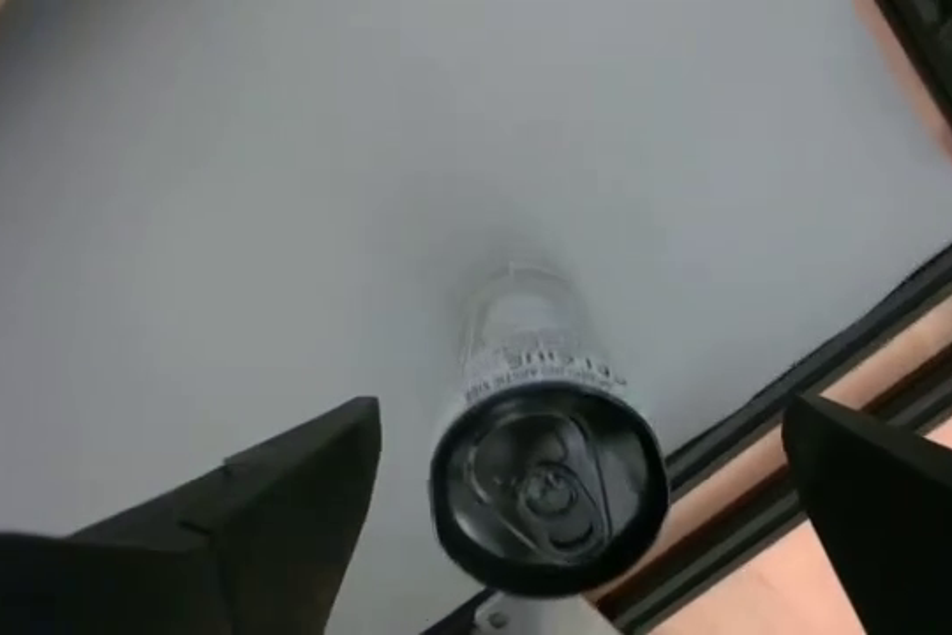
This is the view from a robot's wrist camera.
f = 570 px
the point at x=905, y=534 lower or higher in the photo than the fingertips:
lower
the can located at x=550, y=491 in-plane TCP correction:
2 millimetres left, then 22 millimetres down
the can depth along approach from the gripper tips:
7 millimetres
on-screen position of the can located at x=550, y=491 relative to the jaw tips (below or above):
below
